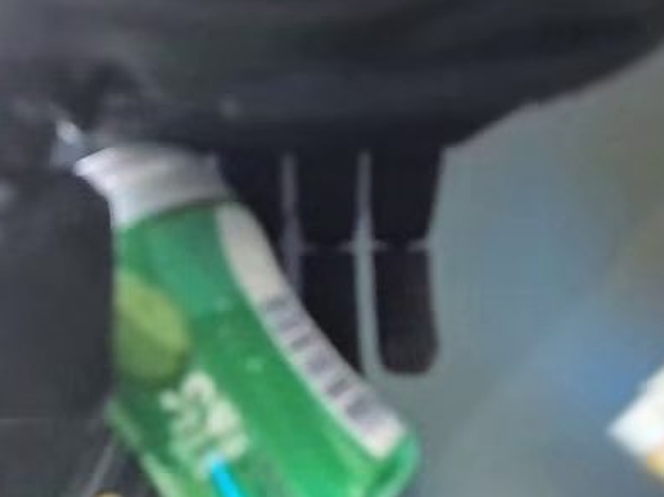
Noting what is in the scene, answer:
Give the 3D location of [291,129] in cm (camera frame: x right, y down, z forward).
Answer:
(-0.7, -2.1, 9.0)

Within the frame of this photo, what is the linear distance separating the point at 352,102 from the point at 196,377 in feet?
0.163

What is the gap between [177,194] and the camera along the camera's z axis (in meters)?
0.088

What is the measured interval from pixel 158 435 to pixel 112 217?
0.037m

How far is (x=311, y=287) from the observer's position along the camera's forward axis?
0.383ft

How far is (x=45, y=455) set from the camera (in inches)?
2.62

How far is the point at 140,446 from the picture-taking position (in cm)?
8.5

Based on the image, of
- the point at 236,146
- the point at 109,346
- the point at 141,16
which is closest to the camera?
the point at 141,16

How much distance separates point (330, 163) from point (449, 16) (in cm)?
5.1

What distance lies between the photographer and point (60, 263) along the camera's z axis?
0.209 feet

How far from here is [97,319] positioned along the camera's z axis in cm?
7.0

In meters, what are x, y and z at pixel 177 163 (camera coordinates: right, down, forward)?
(-0.028, -0.015, 0.090)

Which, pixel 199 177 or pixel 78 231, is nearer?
pixel 78 231

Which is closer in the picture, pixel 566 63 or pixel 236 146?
pixel 566 63

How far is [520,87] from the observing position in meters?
0.074

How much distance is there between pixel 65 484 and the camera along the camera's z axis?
0.072 metres

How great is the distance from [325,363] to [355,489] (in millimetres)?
20
